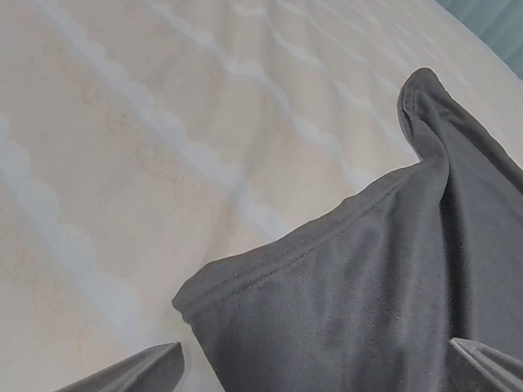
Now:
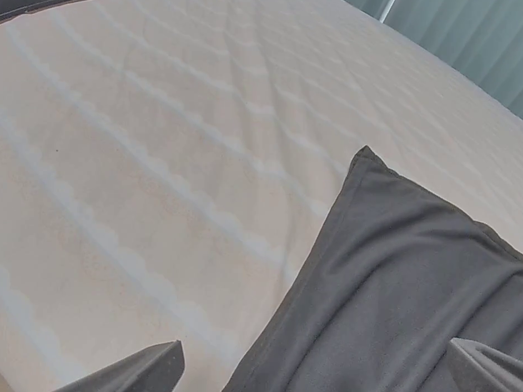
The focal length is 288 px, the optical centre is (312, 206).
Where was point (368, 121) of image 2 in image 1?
[384, 54]
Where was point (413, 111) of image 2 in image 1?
[437, 60]
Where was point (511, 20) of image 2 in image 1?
out of view
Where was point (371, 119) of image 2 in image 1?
[388, 53]
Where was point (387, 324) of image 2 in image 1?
[387, 304]
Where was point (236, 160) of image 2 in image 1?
[201, 54]
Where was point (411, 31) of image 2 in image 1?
out of view
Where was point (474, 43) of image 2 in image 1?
[504, 19]
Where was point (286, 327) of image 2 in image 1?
[217, 289]
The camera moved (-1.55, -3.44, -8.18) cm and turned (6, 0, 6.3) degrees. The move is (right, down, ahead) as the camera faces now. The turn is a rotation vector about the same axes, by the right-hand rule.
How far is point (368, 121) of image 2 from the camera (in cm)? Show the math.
In image 1: (384, 54)
Lens distortion: too large to triangulate
Estimated depth ≈ 43.2 cm
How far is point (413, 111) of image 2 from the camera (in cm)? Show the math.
In image 1: (437, 60)
Lens distortion: too large to triangulate
Estimated depth ≈ 53.9 cm
